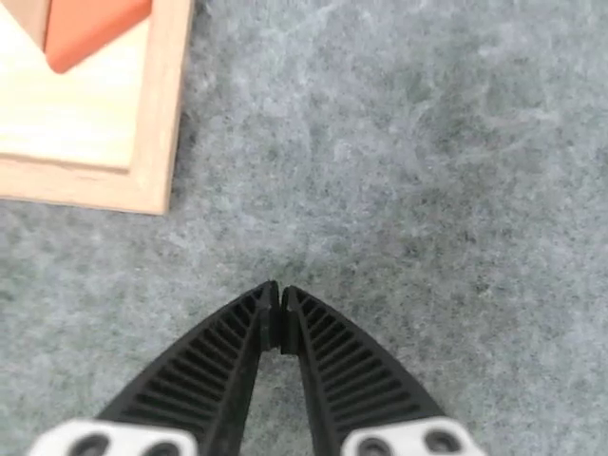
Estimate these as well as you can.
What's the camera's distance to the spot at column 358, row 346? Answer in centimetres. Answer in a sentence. The depth of the spot at column 358, row 346 is 10.2 cm.
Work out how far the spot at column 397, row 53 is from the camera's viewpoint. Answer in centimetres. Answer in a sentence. The distance between the camera and the spot at column 397, row 53 comes out to 14.9 cm.
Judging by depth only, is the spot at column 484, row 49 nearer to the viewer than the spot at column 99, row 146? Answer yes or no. no
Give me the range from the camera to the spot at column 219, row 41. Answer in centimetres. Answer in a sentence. The distance from the camera to the spot at column 219, row 41 is 13.8 cm.
